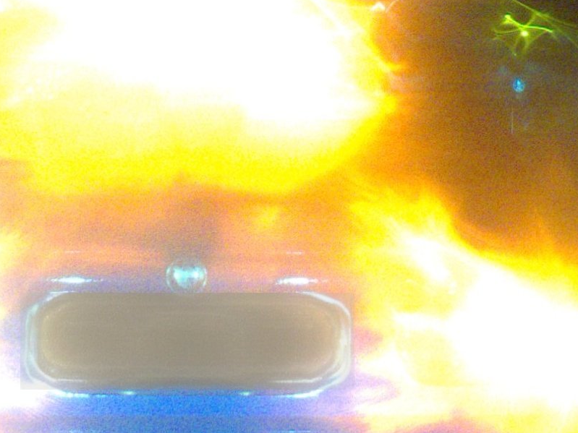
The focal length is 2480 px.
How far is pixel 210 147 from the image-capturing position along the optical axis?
5.31m

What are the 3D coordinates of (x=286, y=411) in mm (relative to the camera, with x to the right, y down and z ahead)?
(-4, 413, 5304)

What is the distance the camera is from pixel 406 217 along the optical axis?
525 cm

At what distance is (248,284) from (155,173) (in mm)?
306

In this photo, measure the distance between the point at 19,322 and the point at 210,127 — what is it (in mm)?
579

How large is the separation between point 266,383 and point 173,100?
631 mm

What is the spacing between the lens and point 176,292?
5.28m

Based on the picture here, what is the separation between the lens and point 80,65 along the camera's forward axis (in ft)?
17.4

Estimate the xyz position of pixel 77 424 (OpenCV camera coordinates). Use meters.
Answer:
(-0.45, 0.44, 5.28)

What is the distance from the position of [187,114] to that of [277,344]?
52 centimetres

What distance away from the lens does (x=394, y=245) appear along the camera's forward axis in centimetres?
531

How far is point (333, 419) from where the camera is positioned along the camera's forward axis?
526cm

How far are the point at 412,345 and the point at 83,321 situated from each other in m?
0.70

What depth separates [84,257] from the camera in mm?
5267

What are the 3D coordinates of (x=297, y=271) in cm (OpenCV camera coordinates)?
(2, 12, 527)

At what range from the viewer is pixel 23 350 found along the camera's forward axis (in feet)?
17.4

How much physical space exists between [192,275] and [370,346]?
41 cm

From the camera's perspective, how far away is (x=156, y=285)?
17.3 feet
